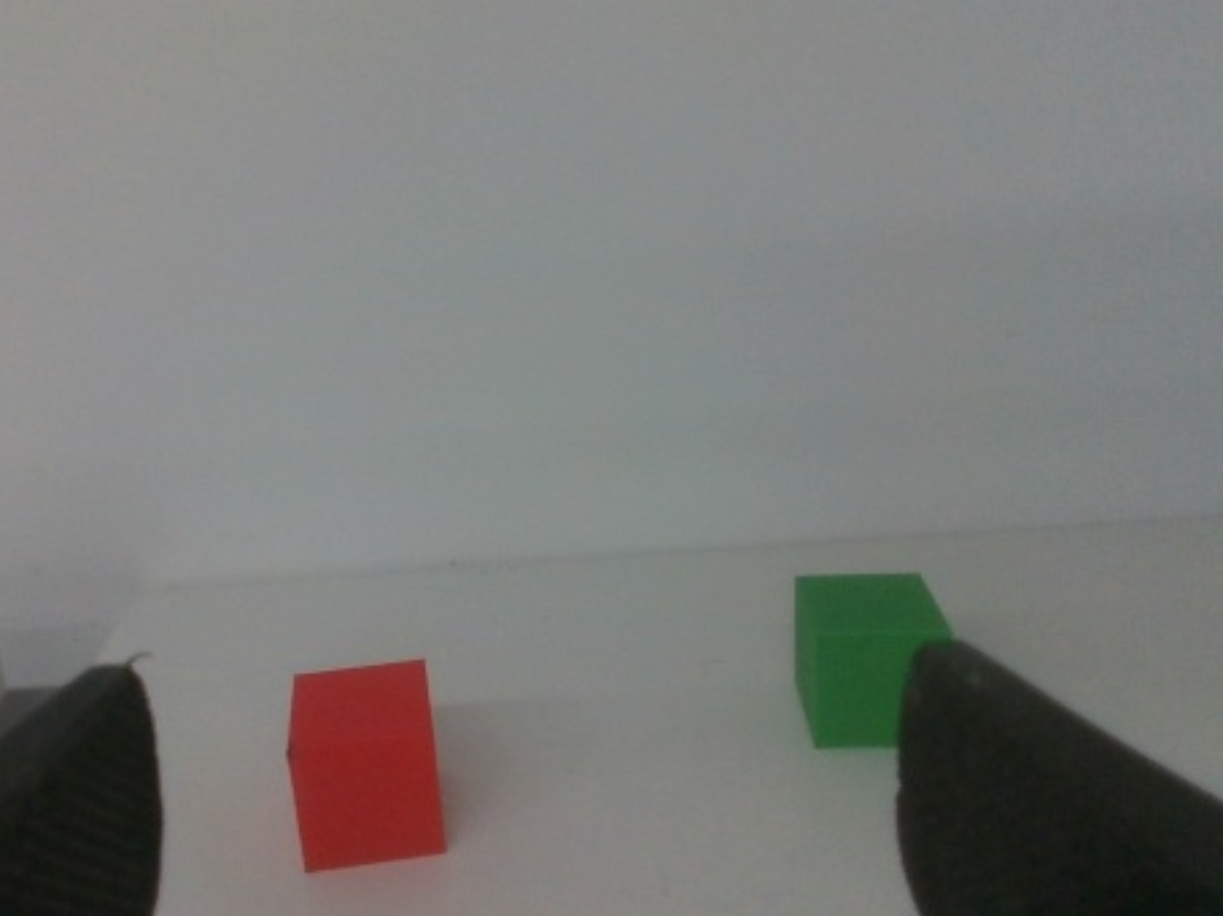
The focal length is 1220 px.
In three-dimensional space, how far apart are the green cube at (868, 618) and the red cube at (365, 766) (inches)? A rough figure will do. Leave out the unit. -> 8
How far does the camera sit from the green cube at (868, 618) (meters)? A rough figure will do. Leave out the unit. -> 0.47
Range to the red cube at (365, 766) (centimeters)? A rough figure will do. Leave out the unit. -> 42
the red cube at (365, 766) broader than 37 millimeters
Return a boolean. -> true
